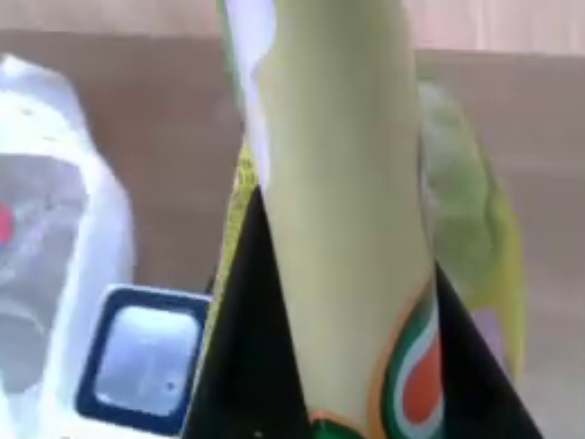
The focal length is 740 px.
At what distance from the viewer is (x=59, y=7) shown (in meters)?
0.703

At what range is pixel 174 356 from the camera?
0.468 m

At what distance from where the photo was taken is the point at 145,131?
65.8 centimetres

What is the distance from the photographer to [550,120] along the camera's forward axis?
0.555 metres

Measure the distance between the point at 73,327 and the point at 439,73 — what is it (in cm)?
35.2

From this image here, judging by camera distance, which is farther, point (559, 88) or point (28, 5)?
point (28, 5)

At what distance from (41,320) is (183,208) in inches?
5.70

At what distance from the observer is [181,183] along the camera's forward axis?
0.618m

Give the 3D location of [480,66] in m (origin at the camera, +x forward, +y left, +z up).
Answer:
(0.590, -0.148, 0.121)

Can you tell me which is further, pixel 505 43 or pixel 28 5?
pixel 28 5

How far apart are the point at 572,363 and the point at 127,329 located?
287mm

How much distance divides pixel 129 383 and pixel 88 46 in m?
0.393

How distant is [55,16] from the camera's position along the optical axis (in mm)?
717

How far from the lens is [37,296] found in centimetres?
58.0

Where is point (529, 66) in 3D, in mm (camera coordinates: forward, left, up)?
(579, -183, 118)

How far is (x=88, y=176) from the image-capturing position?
0.515 metres
